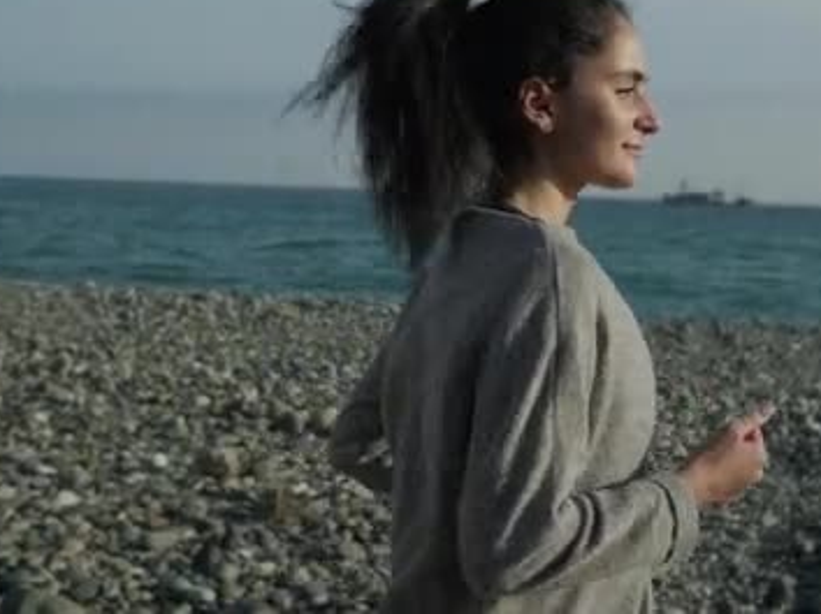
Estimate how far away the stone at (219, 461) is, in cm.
951.6
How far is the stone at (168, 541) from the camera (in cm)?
803.1
